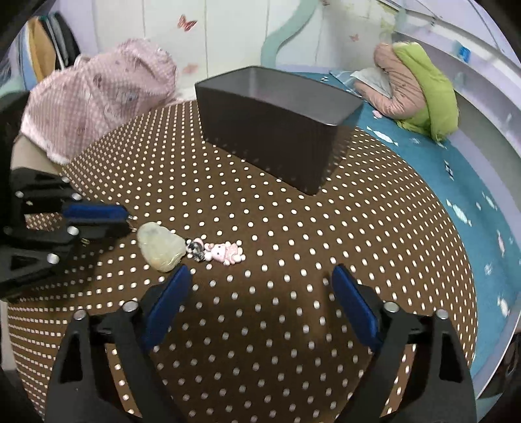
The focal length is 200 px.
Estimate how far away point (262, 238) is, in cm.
14.4
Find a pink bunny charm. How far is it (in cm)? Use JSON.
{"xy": [228, 253], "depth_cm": 13.1}
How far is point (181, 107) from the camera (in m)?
0.270
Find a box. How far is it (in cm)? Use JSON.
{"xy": [290, 125], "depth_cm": 13.1}
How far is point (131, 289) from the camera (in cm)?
11.4
